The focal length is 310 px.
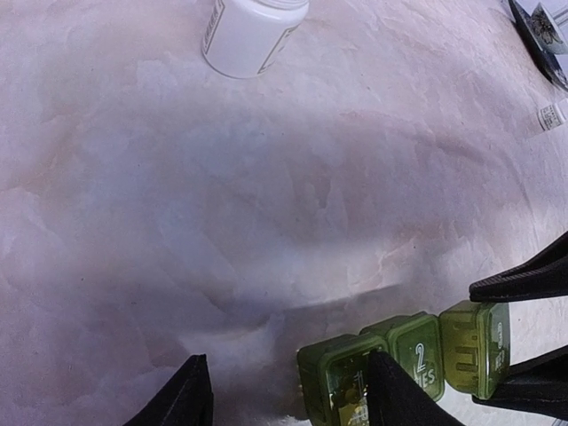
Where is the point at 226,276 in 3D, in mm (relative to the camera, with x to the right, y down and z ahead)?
(-21, 22, 108)

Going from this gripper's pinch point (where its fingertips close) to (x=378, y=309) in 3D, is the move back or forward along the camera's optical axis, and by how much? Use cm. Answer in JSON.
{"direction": "forward", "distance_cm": 3.7}

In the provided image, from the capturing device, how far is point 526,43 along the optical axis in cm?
39.3

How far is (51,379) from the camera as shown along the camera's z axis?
2.92 inches

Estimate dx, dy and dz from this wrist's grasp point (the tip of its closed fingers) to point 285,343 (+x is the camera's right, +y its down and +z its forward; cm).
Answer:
(-0.1, -0.2, 1.7)

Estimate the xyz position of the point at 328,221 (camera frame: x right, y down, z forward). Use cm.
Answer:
(1.8, 0.3, 13.0)

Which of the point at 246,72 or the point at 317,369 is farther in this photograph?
the point at 246,72

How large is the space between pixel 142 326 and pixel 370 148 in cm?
12.7

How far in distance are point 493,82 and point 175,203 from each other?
12.48 inches

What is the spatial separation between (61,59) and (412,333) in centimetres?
17.9

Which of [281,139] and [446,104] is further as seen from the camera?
[446,104]

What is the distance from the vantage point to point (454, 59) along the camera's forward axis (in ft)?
0.727

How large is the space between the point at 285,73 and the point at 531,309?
25.7 cm

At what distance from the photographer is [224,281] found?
107mm

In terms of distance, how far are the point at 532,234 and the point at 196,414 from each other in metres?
0.283

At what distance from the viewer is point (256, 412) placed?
100 millimetres

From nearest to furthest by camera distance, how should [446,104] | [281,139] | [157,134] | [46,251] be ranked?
[46,251] → [157,134] → [281,139] → [446,104]

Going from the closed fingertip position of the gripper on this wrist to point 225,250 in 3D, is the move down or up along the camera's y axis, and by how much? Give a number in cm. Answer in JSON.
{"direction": "up", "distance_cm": 3.8}

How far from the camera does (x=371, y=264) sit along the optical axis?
135mm

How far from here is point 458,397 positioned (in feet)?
0.468

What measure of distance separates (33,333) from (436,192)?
0.199 meters

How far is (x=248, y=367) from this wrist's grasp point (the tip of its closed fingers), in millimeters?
18

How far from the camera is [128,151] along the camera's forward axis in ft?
0.337

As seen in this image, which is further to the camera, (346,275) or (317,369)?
(346,275)

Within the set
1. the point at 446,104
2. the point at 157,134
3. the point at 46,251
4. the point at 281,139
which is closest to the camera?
the point at 46,251

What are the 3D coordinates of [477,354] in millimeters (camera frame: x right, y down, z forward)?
(77, 56, 100)

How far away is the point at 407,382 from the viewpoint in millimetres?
71
